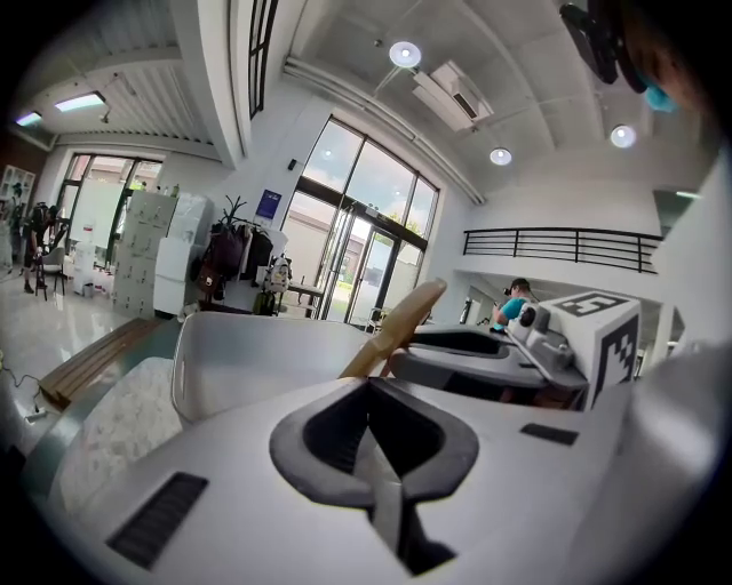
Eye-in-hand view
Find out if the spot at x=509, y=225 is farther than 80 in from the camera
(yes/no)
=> Yes
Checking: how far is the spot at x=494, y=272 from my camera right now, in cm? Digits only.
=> 395
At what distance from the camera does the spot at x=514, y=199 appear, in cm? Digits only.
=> 367
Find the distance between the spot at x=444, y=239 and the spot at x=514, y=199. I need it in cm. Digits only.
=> 248
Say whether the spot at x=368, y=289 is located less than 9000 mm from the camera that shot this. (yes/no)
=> Yes
